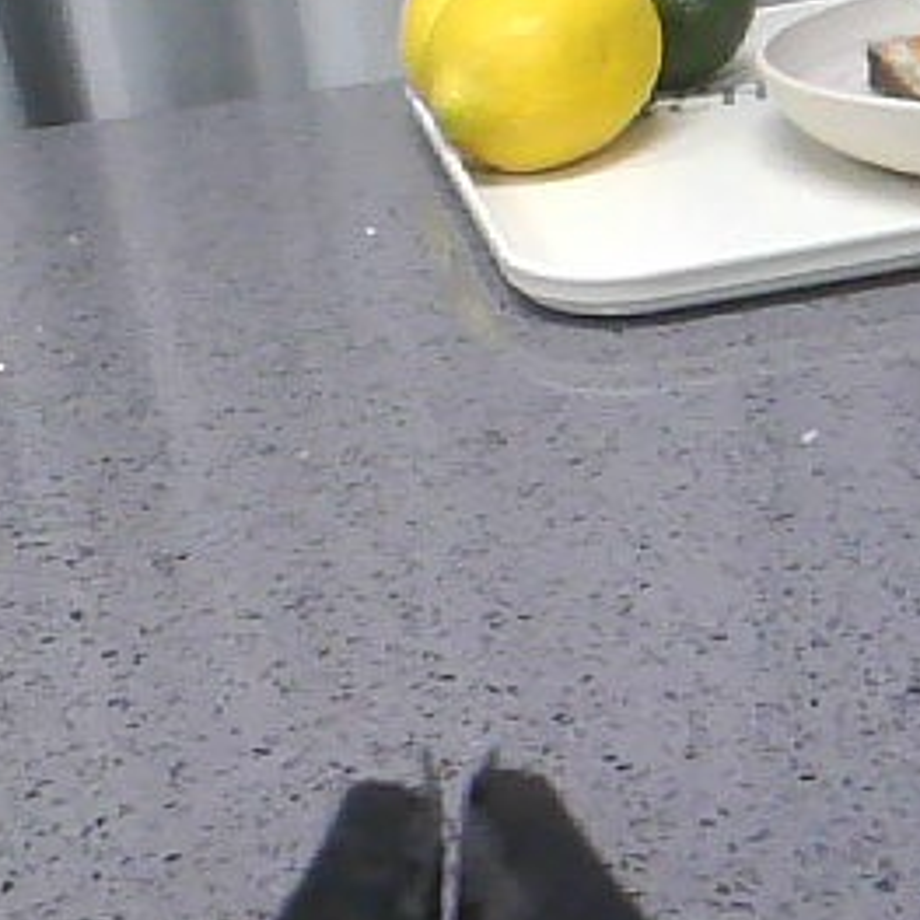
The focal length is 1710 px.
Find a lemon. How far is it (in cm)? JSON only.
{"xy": [540, 61], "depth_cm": 50.3}
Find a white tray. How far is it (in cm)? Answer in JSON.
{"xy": [708, 208], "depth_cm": 48.5}
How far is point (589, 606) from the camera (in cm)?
29.3
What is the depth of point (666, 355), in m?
0.391
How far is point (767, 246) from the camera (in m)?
0.451
